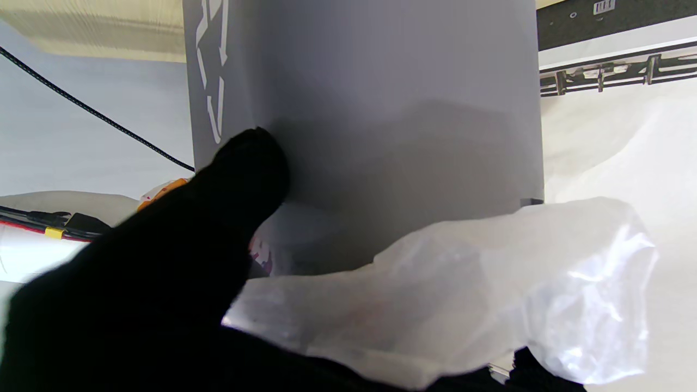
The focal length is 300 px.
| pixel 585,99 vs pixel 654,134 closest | Pixel 654,134 |
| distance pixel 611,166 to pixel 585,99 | 0.103 meters |
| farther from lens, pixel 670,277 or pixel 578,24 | Pixel 578,24 |
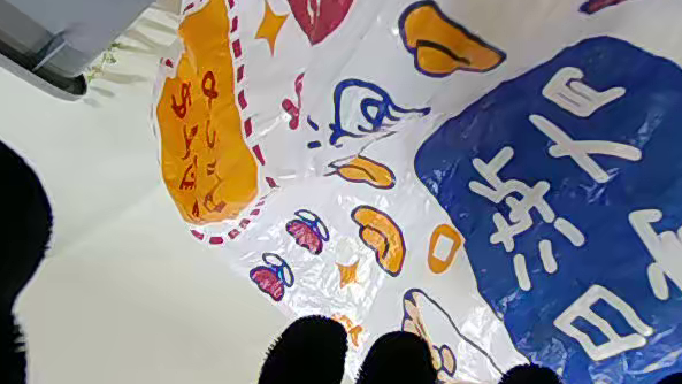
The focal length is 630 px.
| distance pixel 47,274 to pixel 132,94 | 0.203 meters |
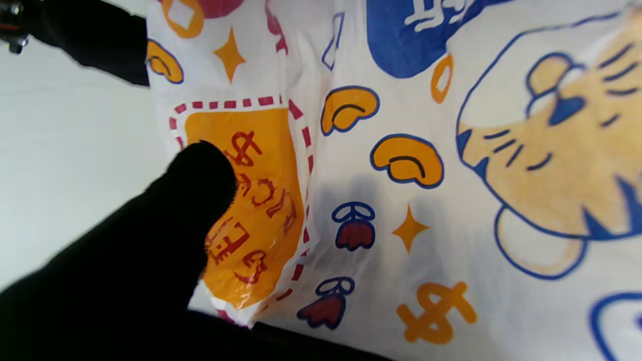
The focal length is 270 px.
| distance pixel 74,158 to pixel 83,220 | 0.154 meters |
